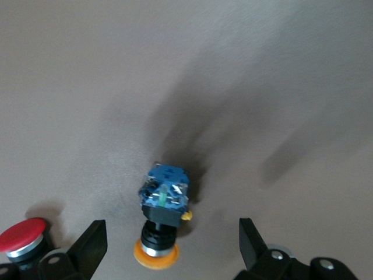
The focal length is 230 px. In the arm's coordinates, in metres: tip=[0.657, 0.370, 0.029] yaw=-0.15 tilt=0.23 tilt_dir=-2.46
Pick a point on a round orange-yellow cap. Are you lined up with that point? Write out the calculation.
Round orange-yellow cap: pixel (155, 259)
Where the gripper would land: (174, 218)
Gap right in the picture ≈ -0.016 m
Gap up in the picture ≈ -0.038 m
Picture right, in the arm's axes = (cos(yaw), sin(yaw)) = (cos(-0.15), sin(-0.15)) = (0.989, -0.149)
Picture up, in the arm's axes = (-sin(yaw), cos(yaw)) = (0.149, 0.989)
Move = gap right × picture right + gap up × picture up = -0.016 × (0.989, -0.149) + (-0.038) × (0.149, 0.989) = (-0.021, -0.035) m
New position = tip + move = (0.657, 0.370) + (-0.021, -0.035) = (0.636, 0.335) m
Distance to move = √((-0.021)² + (-0.035)²) = 0.041 m
Lined up (within 0.02 m)? 0.041 ≥ 0.02, so no
